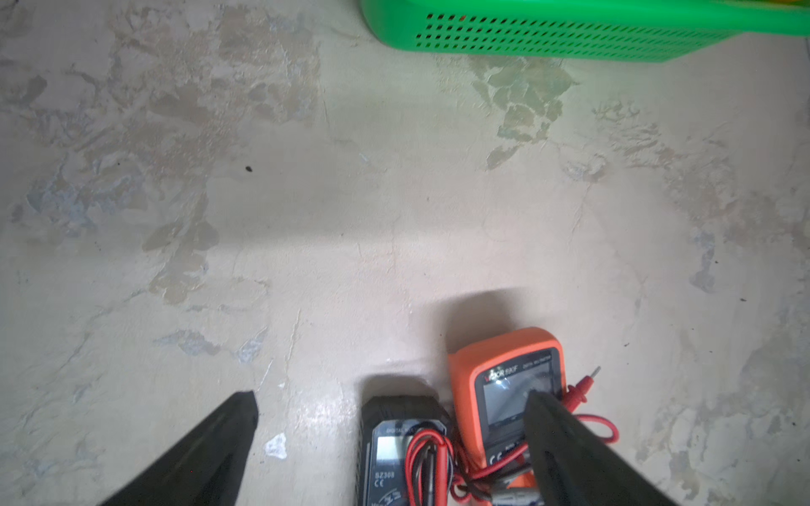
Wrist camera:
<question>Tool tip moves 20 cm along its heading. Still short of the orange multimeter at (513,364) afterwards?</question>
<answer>No.</answer>
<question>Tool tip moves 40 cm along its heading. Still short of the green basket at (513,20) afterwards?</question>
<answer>No.</answer>
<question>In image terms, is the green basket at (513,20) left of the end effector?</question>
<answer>No.</answer>
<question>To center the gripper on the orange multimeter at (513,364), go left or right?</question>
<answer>Looks like right.</answer>
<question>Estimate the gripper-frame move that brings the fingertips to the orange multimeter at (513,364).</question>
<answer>You'd move 7.9 cm right, 6.3 cm down and 7.3 cm forward.</answer>
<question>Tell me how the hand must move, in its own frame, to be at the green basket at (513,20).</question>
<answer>Measured from the fingertips in the gripper's own frame, the green basket at (513,20) lies 7.6 cm right, 12.7 cm up and 16.1 cm forward.</answer>
